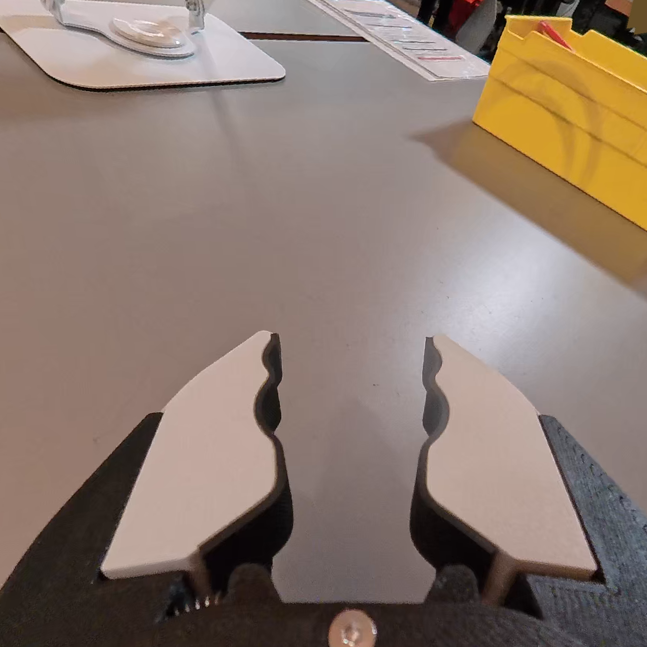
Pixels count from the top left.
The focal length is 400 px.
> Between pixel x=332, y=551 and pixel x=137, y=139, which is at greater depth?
pixel x=137, y=139
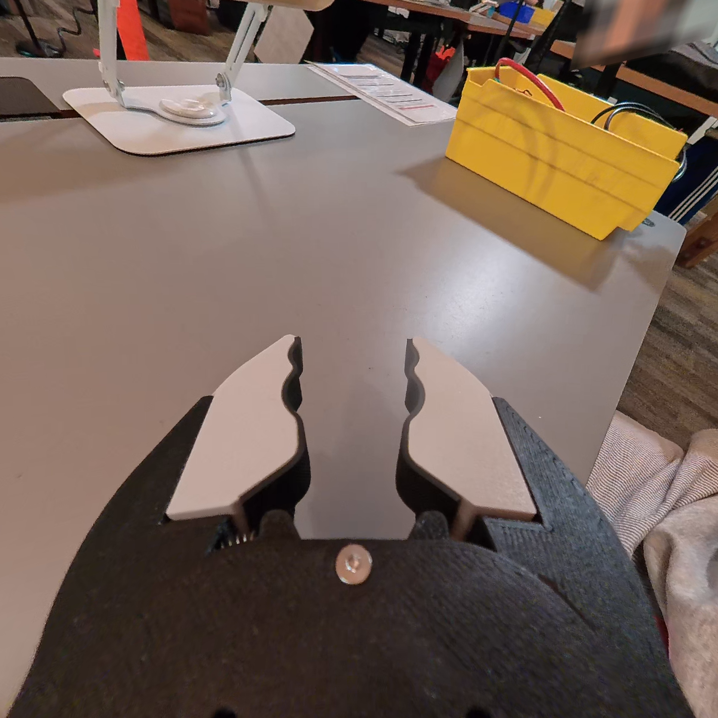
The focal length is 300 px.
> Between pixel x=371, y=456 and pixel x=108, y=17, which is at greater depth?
pixel x=108, y=17
